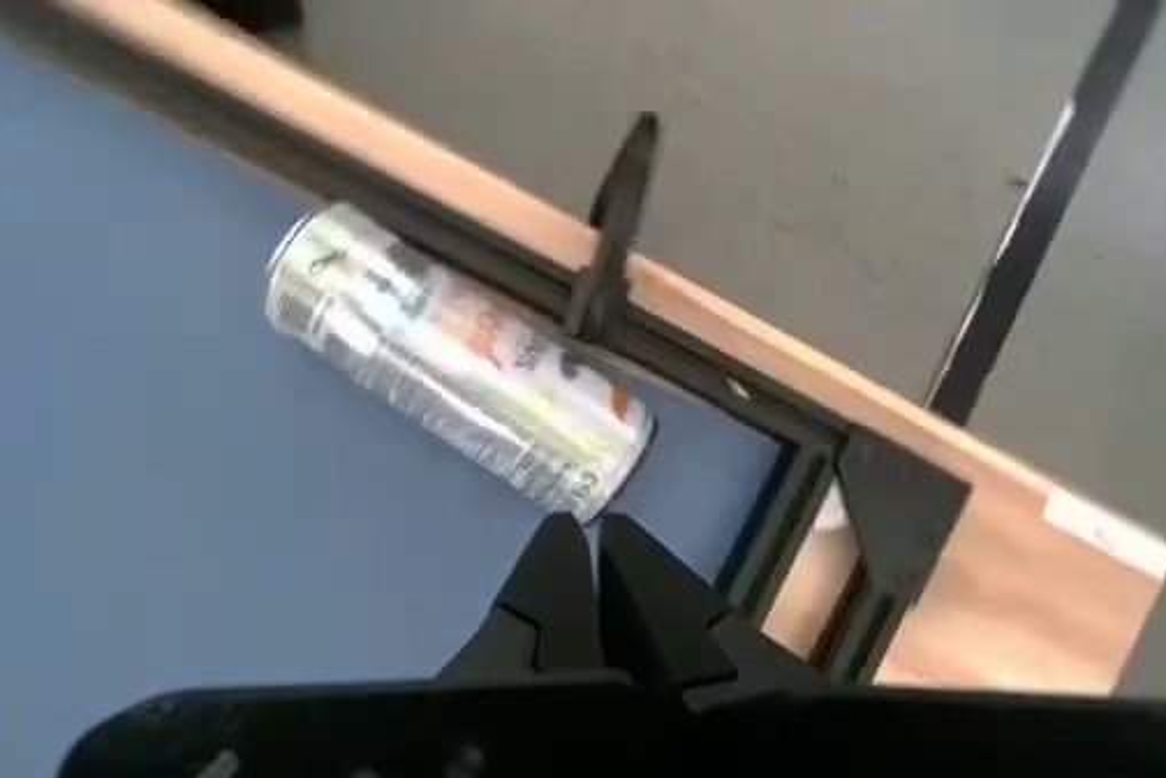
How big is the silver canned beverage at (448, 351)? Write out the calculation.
Actual size ≈ 14.9 cm
Edge pixels: (281, 241), (630, 472)
Apparent size = sqrt((630 - 281)^2 + (472 - 241)^2) = 419 px
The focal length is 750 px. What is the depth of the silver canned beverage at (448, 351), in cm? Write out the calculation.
Distance from the camera = focal length * actual size / apparent size = 750 * 14.9 / 419 = 26.7 cm
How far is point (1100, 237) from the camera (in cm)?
111.2
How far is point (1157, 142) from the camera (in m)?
1.121
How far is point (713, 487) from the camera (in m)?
0.321
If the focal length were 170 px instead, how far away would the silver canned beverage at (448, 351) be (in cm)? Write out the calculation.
Distance from the camera = focal length * actual size / apparent size = 170 * 14.9 / 419 = 6.0 cm
